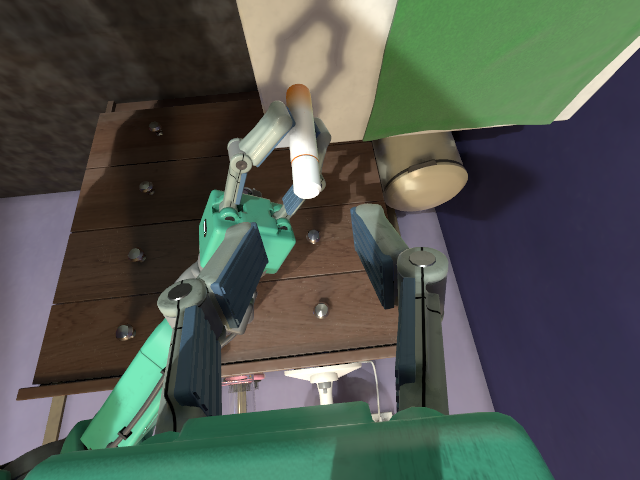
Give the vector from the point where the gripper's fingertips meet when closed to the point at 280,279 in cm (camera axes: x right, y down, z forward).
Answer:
(-8.3, 8.5, 53.3)

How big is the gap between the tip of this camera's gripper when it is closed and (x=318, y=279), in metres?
0.535

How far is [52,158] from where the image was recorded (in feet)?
3.630

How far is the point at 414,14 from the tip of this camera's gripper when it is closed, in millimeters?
305

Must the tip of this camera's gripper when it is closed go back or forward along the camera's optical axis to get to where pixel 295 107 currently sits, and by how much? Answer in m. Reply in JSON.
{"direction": "forward", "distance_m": 0.073}

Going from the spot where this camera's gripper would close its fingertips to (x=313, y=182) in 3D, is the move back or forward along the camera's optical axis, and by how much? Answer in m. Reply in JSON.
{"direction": "forward", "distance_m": 0.051}

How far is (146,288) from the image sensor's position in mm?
655

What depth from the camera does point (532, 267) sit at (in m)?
0.711

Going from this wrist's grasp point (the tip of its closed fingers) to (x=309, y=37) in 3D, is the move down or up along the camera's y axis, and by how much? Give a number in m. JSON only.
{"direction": "up", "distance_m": 0.218}

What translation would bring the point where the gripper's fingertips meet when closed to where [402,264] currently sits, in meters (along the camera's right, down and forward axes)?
(0.031, 0.004, -0.038)

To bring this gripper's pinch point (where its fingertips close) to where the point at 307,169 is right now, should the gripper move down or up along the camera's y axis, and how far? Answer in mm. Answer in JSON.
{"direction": "up", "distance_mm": 47}

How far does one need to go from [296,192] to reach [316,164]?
23 mm

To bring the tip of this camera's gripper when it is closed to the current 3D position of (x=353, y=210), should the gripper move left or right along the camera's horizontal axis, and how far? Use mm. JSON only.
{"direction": "right", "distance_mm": 20}

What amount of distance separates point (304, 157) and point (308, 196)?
2.4 centimetres

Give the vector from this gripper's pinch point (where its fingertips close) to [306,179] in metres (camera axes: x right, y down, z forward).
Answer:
(-0.003, -0.040, 0.050)

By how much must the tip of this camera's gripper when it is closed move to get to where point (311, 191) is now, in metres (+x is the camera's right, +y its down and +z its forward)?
(0.000, -0.033, 0.056)

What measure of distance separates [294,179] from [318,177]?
0.015 meters

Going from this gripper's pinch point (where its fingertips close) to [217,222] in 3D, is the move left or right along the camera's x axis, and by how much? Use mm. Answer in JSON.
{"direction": "left", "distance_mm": 74}

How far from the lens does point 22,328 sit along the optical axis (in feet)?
3.508

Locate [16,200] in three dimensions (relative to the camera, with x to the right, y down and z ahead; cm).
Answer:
(-132.7, -17.3, 128.4)
